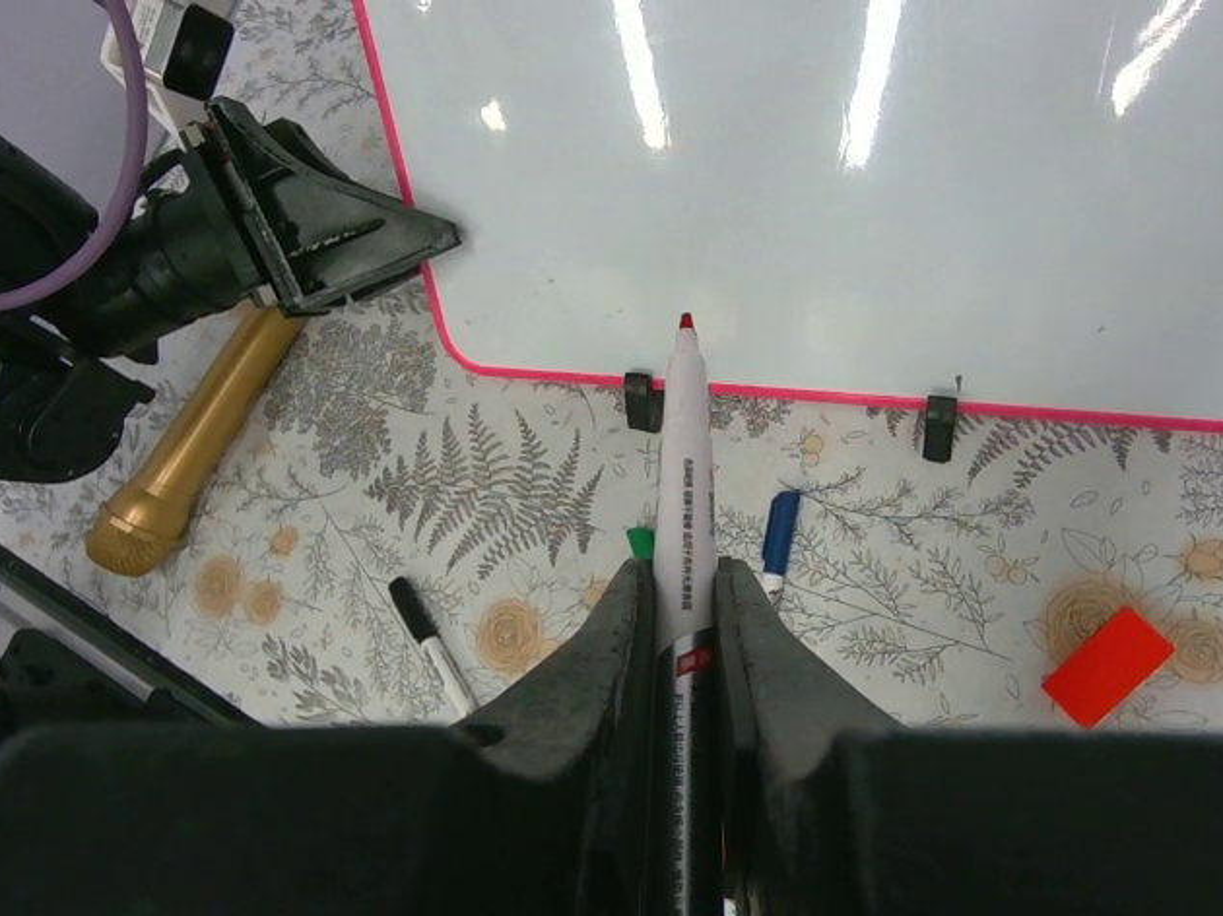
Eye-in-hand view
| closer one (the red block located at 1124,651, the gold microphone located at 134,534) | red block |
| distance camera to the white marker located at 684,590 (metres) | 0.13 |
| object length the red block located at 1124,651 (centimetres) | 5 |
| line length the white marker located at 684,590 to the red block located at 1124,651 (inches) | 12 |
